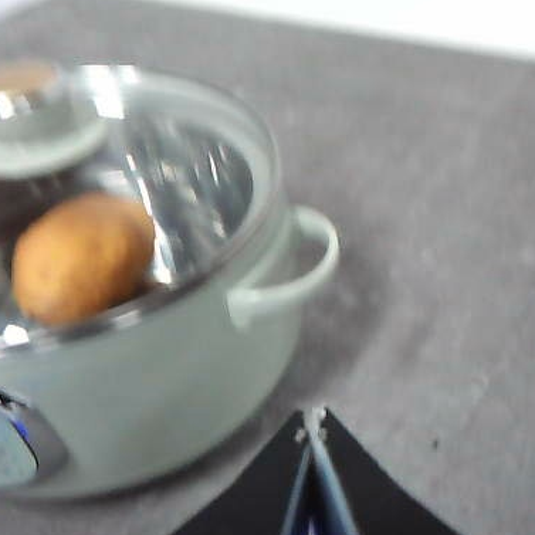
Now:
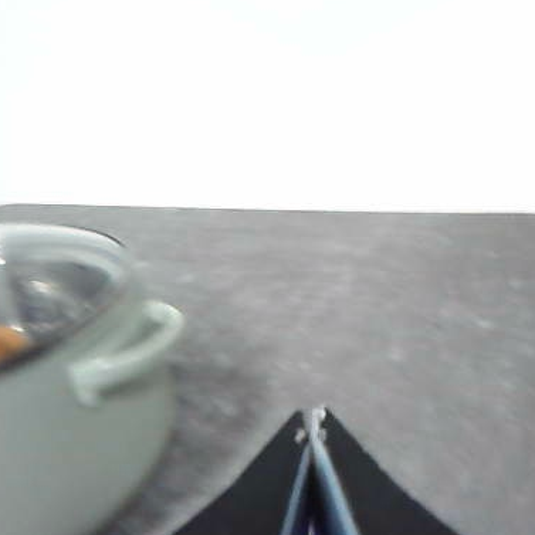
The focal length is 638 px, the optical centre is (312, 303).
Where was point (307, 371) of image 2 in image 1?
[429, 263]
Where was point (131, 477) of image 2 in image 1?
[266, 384]
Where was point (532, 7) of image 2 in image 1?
out of view
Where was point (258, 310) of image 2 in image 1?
[373, 174]
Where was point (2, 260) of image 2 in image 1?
[122, 118]
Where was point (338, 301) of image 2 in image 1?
[462, 174]
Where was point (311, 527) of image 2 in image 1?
on the gripper
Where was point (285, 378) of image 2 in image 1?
[406, 268]
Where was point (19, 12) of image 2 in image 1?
out of view
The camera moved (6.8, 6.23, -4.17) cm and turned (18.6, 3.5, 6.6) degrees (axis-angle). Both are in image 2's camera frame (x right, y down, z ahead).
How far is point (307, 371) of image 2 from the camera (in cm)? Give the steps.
Match in image 1: (429, 263)
Lens distortion: small
Without the rotation = (429, 263) rotated by (-18.6, -3.5, -6.6) degrees = (398, 462)
Shift in x = 398 - 307 = 91 px
Pixels from centre = 398 - 312 = 86 px
Depth = (focal length * move right - pixels from centre * move ahead) / shift = (638 * 6.8 - 86 * (-4.17)) / 91 = (4338.4 - (-358.62)) / 91 = 4697.02 / 91 = 51.6 cm
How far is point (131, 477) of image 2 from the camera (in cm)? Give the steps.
Match in image 1: (266, 384)
Lens distortion: small
Without the rotation = (266, 384) rotated by (-18.6, -3.5, -6.6) degrees = (243, 621)
Shift in y = 621 - 477 = 144 px
Pixels from centre = 621 - 303 = 318 px
Depth = (focal length * move down - pixels from centre * move ahead) / shift = (638 * 6.23 - 318 * (-4.17)) / 144 = (3974.74 - (-1326.06)) / 144 = 5300.8 / 144 = 36.8 cm
